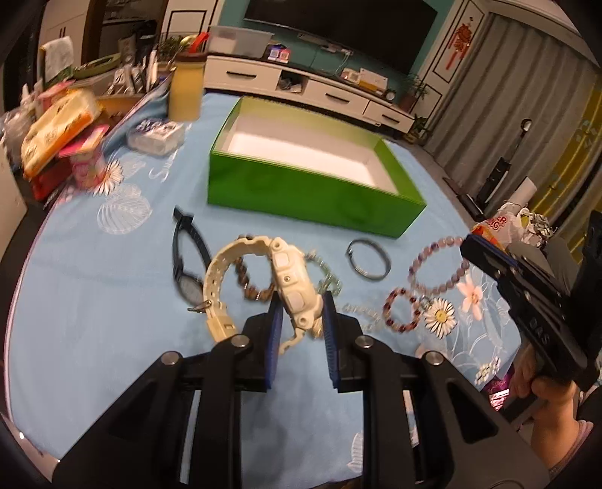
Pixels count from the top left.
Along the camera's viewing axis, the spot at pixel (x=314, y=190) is 250 millimeters out.
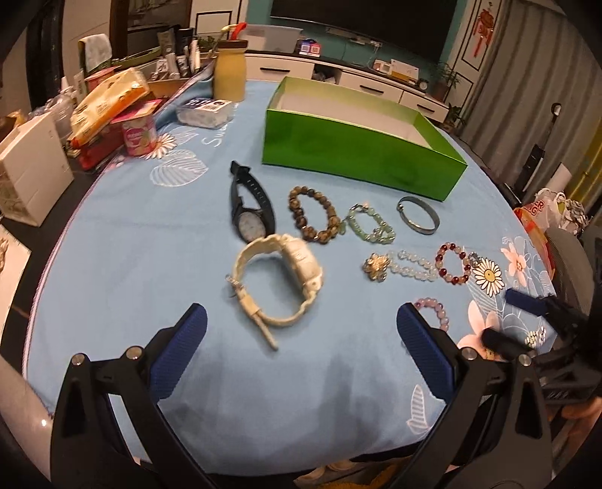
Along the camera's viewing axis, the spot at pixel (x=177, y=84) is 328 millimeters out.
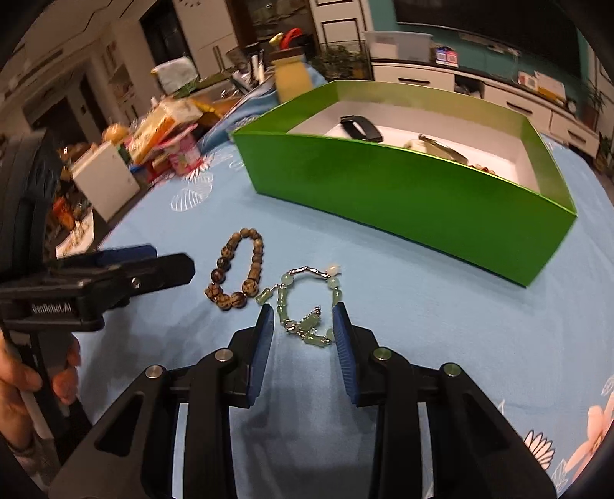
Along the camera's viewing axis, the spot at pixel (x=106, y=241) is 276 millimeters out.
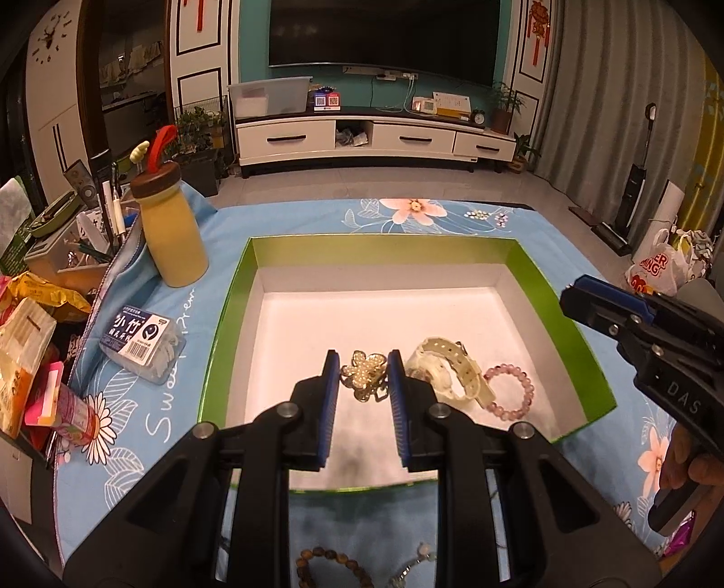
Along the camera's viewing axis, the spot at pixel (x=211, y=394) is 137 millimeters out.
